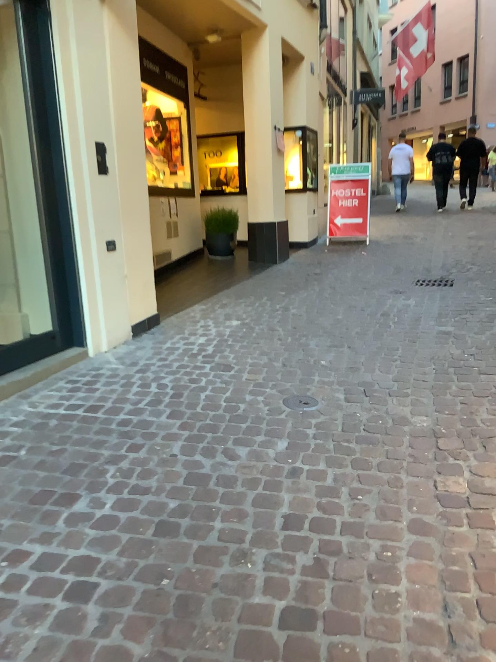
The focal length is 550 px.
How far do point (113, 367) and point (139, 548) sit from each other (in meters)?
1.85

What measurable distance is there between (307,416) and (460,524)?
39.3 inches

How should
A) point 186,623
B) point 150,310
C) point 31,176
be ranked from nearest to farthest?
point 186,623 < point 31,176 < point 150,310

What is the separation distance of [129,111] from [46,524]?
3.05m

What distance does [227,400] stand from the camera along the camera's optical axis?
2965mm

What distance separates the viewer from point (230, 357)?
12.0 feet

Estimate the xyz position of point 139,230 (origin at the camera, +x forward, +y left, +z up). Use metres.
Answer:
(4.19, 0.82, 0.72)

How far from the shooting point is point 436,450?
2.37m

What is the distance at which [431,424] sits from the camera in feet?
8.56

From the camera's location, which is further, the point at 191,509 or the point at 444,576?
the point at 191,509

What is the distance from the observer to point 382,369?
3330 millimetres

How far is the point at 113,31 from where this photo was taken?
3.76 metres

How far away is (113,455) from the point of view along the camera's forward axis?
2.42 meters

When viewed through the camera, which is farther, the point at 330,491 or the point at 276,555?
the point at 330,491

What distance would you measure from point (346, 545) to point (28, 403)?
1.94m

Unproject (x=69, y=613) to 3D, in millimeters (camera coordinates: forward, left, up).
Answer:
(1537, 498, -811)

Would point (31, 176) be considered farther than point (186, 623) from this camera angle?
Yes

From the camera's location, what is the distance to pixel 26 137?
354 cm

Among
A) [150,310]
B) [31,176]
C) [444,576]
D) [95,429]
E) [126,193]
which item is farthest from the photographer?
[150,310]

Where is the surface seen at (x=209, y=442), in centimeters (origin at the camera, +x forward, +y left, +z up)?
(252, 17, -54)

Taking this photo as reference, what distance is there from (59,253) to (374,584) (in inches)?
111

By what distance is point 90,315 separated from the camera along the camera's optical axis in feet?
12.1

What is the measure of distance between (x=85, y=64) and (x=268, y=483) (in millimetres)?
2907
